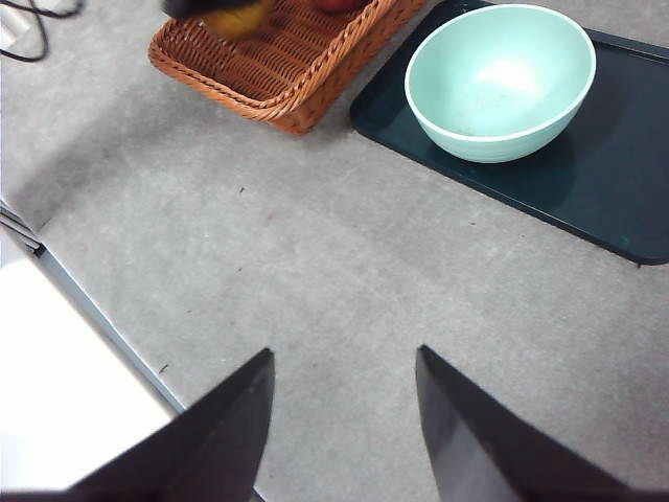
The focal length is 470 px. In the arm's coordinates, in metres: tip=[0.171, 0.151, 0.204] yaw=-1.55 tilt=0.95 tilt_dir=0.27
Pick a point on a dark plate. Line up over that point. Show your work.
Dark plate: at (617, 157)
Spot straight below the gripper: (443, 458)
Error right in the image: about 0.136 m
Error up in the image: about 0.183 m
Image right, in the arm's axes = (cos(yaw), sin(yaw)) = (cos(-1.55), sin(-1.55)) = (0.021, -1.000)
Image up, in the arm's axes = (-sin(yaw), cos(yaw)) = (1.000, 0.021)
Move = error right * image right + error up * image up = 0.136 * (0.021, -1.000) + 0.183 * (1.000, 0.021) = (0.186, -0.132) m
Goal = tip + move = (0.171, 0.151) + (0.186, -0.132) = (0.357, 0.019) m
Length of the move = sqrt(0.186^2 + (-0.132)^2) = 0.228 m
Lined up to begin with (within 0.02 m)? 0.228 >= 0.02, so no
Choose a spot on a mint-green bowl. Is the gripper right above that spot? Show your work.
Mint-green bowl: at (501, 78)
Spot straight below the gripper: (443, 458)
Error right in the image: about 0.074 m
Error up in the image: about 0.265 m
Image right, in the arm's axes = (cos(yaw), sin(yaw)) = (cos(-1.55), sin(-1.55)) = (0.021, -1.000)
Image up, in the arm's axes = (-sin(yaw), cos(yaw)) = (1.000, 0.021)
Move = error right * image right + error up * image up = 0.074 * (0.021, -1.000) + 0.265 * (1.000, 0.021) = (0.267, -0.068) m
Goal = tip + move = (0.171, 0.151) + (0.267, -0.068) = (0.438, 0.083) m
Length of the move = sqrt(0.267^2 + (-0.068)^2) = 0.276 m
Lined up (within 0.02 m)? 0.276 >= 0.02, so no
